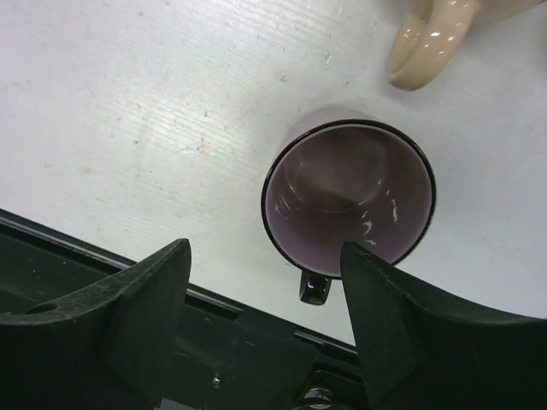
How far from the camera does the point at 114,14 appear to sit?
0.219m

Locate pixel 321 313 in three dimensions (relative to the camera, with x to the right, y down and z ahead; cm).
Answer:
(4.3, 9.8, 30.6)

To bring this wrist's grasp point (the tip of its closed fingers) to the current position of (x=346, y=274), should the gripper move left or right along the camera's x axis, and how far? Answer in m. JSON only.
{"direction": "right", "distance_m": 0.032}

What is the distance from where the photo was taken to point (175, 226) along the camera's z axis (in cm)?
28.1

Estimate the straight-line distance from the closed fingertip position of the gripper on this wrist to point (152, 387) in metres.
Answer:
0.070

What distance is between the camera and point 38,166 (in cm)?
26.9

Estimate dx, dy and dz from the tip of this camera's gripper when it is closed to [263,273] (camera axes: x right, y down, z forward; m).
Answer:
(-0.007, 0.041, 0.144)

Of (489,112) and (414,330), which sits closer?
(414,330)

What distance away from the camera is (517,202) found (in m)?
0.249

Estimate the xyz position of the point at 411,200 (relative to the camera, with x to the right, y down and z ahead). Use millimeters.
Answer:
(78, -3, 193)

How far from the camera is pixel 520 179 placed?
9.54 inches

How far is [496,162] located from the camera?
9.41 inches

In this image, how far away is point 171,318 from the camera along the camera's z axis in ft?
0.391

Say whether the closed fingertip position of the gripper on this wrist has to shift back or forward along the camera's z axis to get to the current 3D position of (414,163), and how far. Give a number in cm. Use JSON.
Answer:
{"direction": "forward", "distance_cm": 3.5}

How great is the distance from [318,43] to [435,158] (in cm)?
11.5

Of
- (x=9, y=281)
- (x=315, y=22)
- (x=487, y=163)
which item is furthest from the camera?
(x=9, y=281)

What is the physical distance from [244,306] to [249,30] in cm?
22.7

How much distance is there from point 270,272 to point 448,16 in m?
0.218

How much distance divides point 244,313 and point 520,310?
0.239 m

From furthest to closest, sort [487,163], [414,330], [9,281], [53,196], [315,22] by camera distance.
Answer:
[9,281] → [53,196] → [487,163] → [315,22] → [414,330]

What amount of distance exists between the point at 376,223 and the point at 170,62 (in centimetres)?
17.6

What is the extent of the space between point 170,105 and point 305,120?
0.321ft

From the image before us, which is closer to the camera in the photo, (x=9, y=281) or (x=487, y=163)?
(x=487, y=163)

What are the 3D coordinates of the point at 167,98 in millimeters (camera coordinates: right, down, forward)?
(-76, -76, 239)

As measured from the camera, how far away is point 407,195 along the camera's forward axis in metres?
0.198

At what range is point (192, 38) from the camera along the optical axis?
22.2 cm
